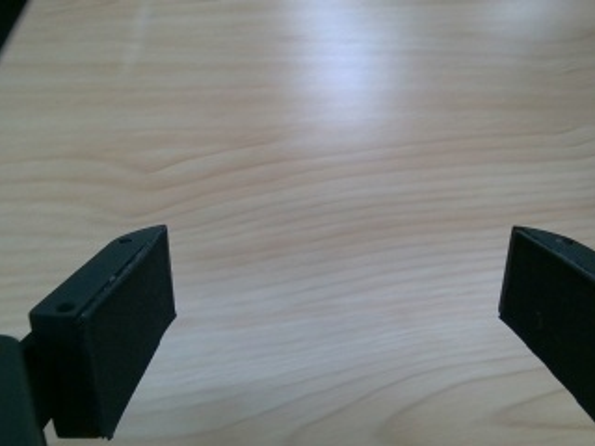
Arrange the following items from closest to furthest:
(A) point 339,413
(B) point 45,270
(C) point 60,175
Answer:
(A) point 339,413 → (B) point 45,270 → (C) point 60,175

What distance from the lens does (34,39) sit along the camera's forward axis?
0.790 ft

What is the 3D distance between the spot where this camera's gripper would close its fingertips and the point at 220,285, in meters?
0.060

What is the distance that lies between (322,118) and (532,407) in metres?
0.155

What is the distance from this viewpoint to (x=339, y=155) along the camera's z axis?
7.71 inches

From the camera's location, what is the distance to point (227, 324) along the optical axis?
14.6 centimetres

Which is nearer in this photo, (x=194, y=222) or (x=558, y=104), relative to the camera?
(x=194, y=222)

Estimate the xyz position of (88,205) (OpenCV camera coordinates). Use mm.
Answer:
(-90, -8, 174)

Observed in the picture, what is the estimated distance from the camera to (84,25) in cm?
25.2

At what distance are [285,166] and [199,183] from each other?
0.131ft

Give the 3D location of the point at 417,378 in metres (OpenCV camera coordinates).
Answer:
(0.041, 0.053, 0.138)

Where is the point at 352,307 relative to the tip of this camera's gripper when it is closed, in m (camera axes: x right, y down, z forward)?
(0.010, 0.024, 0.038)

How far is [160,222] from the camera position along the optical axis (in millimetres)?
170

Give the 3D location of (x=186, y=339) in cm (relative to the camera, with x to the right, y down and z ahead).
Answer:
(-3.9, 4.1, 14.3)

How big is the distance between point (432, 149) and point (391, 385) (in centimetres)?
11.7

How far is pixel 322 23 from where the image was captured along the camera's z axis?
0.264 m

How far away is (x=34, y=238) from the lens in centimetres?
16.3

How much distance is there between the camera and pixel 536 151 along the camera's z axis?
0.663 ft

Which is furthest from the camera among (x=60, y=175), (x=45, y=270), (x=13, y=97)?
(x=13, y=97)

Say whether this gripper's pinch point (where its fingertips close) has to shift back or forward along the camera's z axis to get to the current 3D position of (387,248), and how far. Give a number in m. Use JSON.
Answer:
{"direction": "forward", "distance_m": 0.054}

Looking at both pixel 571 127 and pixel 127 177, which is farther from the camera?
pixel 571 127

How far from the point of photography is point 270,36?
252 mm

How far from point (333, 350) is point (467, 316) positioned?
0.173ft

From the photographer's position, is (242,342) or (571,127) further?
(571,127)

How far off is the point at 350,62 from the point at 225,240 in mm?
140

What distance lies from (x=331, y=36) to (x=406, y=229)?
14.8 cm

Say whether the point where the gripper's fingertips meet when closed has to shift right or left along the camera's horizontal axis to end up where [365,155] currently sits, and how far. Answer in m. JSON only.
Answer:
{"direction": "right", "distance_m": 0.022}
